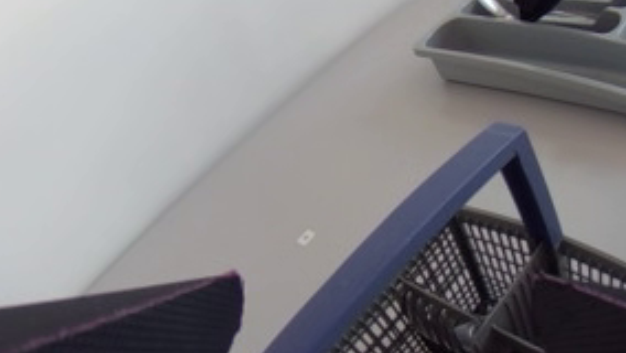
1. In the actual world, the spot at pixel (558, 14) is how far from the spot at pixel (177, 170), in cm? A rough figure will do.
59 centimetres.
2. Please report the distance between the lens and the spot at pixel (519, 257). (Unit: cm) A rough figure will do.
29 centimetres.
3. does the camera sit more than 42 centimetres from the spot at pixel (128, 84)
Yep.
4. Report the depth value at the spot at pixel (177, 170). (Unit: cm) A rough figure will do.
73 centimetres.
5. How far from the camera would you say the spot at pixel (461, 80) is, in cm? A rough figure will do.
60 centimetres.
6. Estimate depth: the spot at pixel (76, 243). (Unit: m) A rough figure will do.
0.67 metres.
